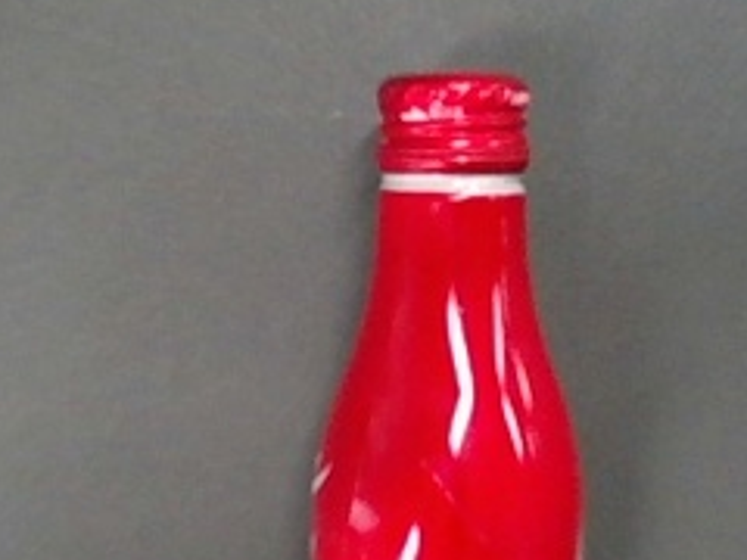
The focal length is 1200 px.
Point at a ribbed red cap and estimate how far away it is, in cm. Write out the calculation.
Pixel: (449, 119)
Endpoints: (384, 122), (524, 122)
Size in pixels = 524 - 384 = 140 px
Actual size ≈ 2.4 cm
Distance = focal length · actual size / size in pixels = 1200 · 2.4 / 140 = 20.6 cm
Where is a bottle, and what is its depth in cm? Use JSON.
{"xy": [443, 539], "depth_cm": 19.4}
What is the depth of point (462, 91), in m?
0.202
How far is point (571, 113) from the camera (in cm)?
24.9
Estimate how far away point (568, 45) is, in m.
0.247
